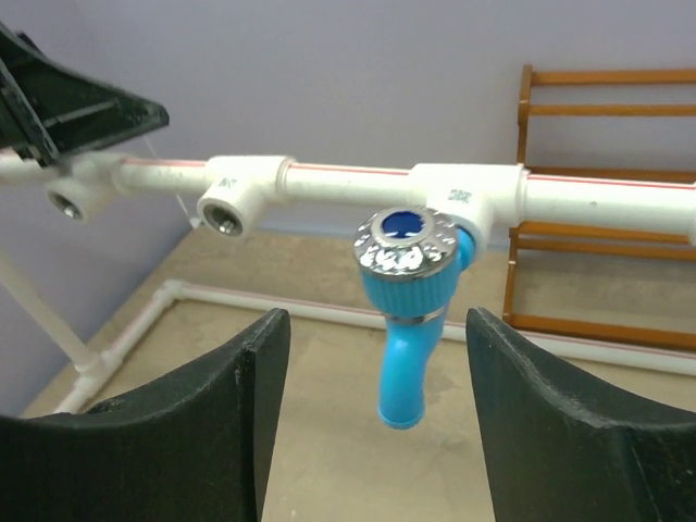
Query: Could you estimate how much farther the white pipe at [348, 174] is from the camera than the faucet at [405, 296]?
Result: Approx. 12.4 cm
Query: From where this photo was taken, how far away is the tee at [473, 194]?
Result: Approx. 24.0 cm
Query: Using depth, how far is the surface at [0, 384] from the surface at [347, 342]?
Result: Approx. 51.8 cm
Query: How much farther into the scene does the surface at [347, 342] lie than the surface at [374, 414]?
Result: Approx. 10.1 cm
Query: What's the straight distance from the faucet at [405, 296] over to the white pipe at [348, 174]?
Result: Approx. 14.1 cm
Query: Where along the depth axis is the surface at [383, 502], counting from the camera?
Result: Approx. 51.5 cm
Query: Which has the larger distance to the camera, the surface at [148, 60] or the surface at [328, 67]?
Result: The surface at [148, 60]
